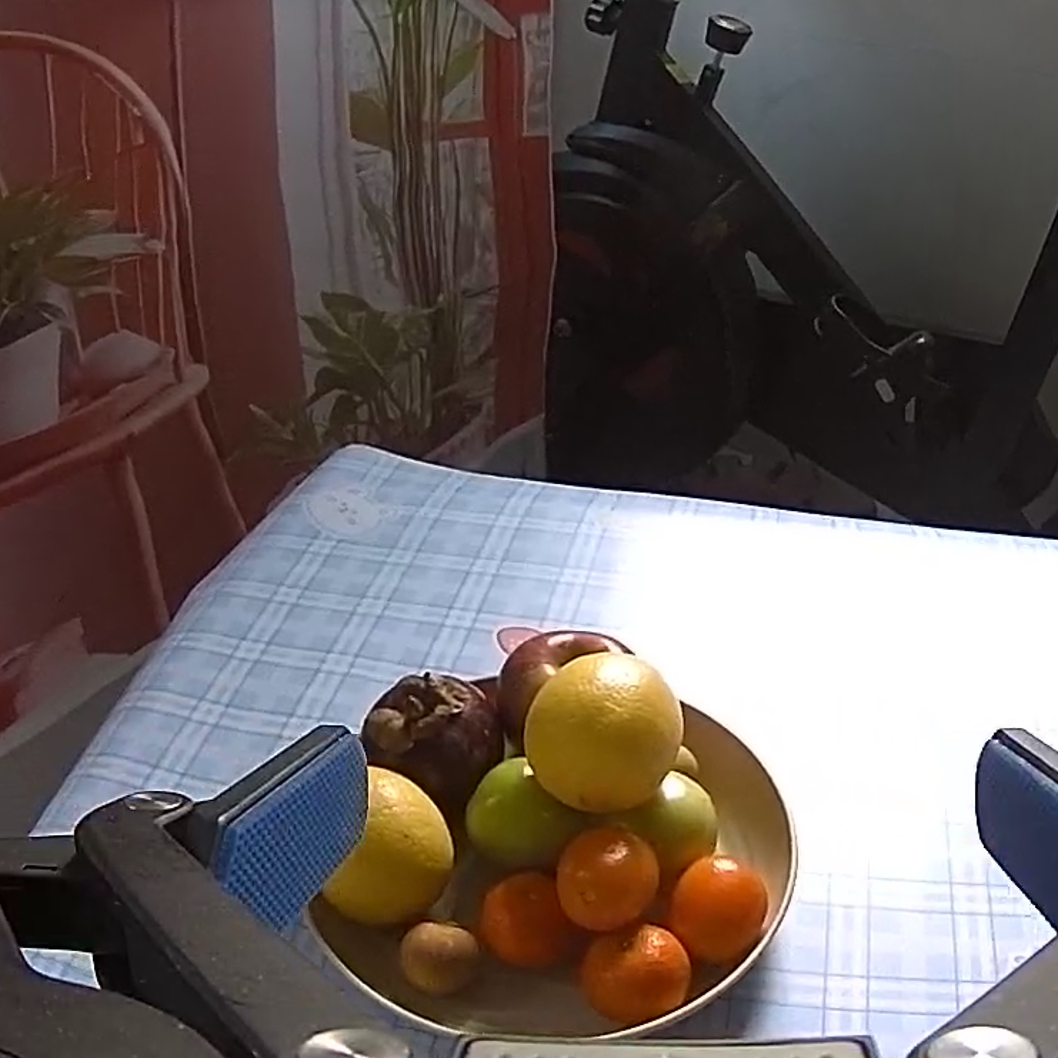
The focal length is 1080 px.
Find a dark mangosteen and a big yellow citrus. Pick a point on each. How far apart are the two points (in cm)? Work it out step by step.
Dark mangosteen: at (440, 730), depth ≈ 38.8 cm
Big yellow citrus: at (604, 730), depth ≈ 35.4 cm
Gap in the image plane ≈ 6.4 cm
Depth gap = 38.8 − 35.4 = 3.4 cm
Straight-line distance = √(gap in the image plane² + depth gap²) = √(6.4² + 3.4²) = 7.2 cm
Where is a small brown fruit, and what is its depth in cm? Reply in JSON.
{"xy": [440, 958], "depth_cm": 32.9}
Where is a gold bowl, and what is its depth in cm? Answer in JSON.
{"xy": [761, 837], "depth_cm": 39.8}
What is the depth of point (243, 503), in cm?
96.3
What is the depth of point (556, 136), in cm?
127.5
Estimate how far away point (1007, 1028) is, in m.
0.064
